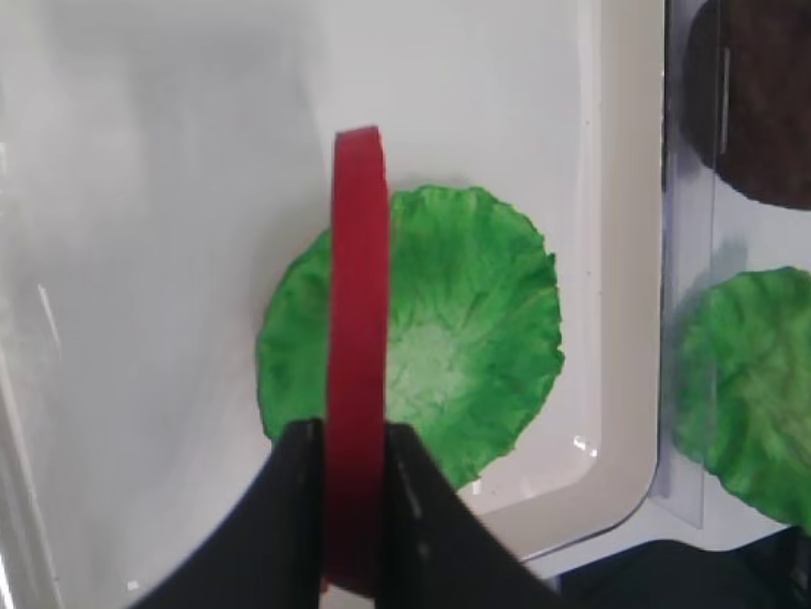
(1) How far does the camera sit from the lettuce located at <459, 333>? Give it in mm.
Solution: 262
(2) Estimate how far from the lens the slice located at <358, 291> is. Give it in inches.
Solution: 3.9
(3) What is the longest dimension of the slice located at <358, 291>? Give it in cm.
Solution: 6.7
